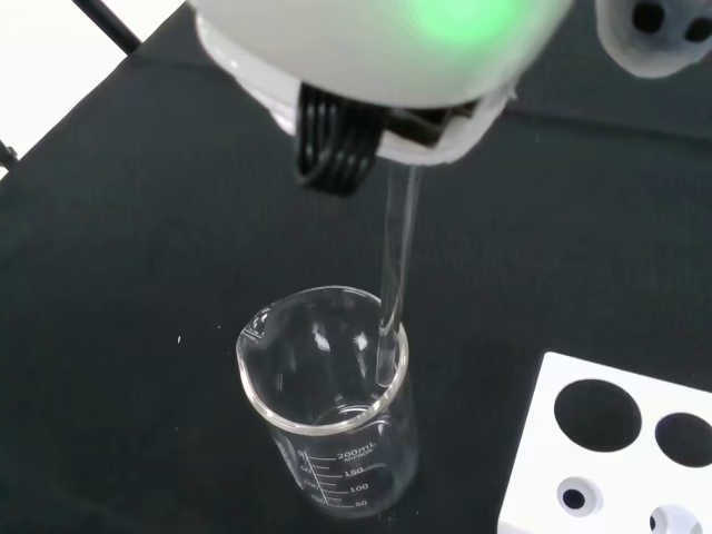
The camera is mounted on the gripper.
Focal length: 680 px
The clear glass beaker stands 0.096 m high.
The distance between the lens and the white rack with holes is 0.253 m.
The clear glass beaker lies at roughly 0.311 m from the camera.
